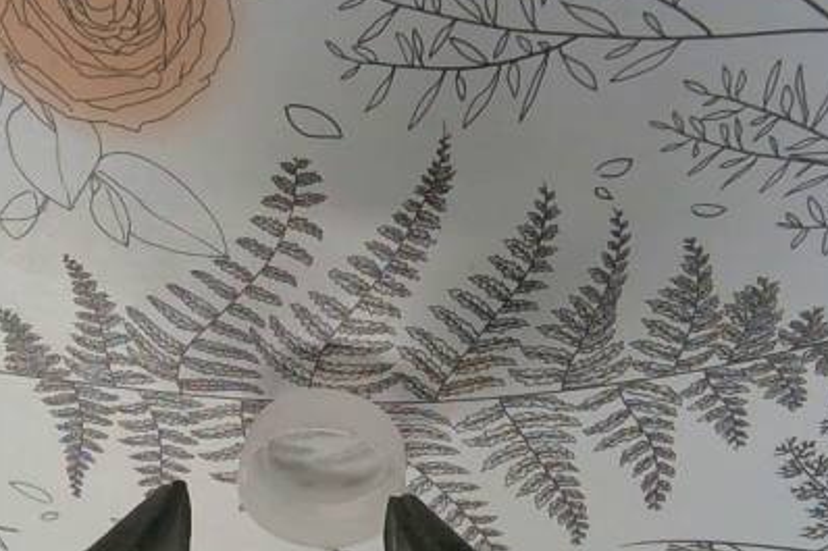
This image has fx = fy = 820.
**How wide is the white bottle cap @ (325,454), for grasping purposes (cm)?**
I'd say 3.4 cm.

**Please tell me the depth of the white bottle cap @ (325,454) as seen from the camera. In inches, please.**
Close to 6.5 in.

